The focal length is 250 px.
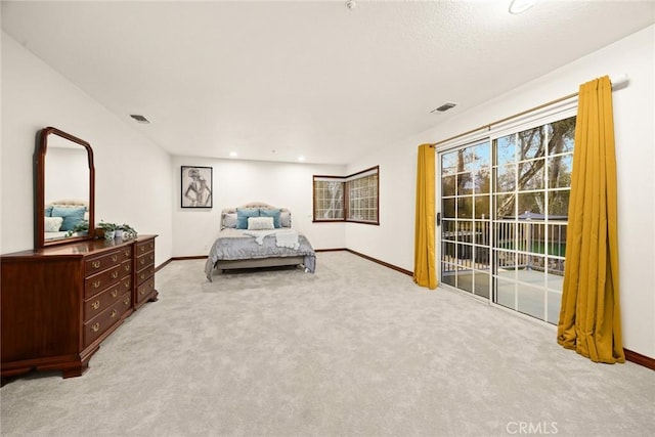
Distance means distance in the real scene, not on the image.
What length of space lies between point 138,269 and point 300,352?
6.91 ft

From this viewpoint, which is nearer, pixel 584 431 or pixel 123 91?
pixel 584 431

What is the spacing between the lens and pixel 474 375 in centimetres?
178

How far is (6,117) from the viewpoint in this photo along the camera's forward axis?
6.07 feet

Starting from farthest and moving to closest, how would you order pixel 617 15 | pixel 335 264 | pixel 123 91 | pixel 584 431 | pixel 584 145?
pixel 335 264 > pixel 123 91 > pixel 584 145 > pixel 617 15 > pixel 584 431

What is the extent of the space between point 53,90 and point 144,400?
9.06 feet

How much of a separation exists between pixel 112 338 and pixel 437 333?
298cm

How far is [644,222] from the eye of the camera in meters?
1.89

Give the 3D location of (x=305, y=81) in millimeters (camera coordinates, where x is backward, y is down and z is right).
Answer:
(-2537, -1369, -220)

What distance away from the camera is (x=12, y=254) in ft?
5.85

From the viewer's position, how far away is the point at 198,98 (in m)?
2.92

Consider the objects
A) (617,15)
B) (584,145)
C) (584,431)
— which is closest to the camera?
(584,431)

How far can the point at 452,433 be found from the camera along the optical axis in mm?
1318

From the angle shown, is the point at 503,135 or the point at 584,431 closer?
the point at 584,431

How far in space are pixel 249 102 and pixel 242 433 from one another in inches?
121

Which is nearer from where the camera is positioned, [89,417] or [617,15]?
[89,417]

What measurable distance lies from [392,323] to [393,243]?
254 cm

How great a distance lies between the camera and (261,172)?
21.5 ft

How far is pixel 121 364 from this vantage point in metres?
1.90

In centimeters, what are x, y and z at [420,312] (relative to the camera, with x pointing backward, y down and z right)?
(-288, 107, 105)

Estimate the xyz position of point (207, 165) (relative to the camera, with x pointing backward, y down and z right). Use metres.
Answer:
(-6.11, -1.28, -2.89)

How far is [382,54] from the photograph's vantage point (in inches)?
82.5

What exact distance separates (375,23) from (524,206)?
93.8 inches
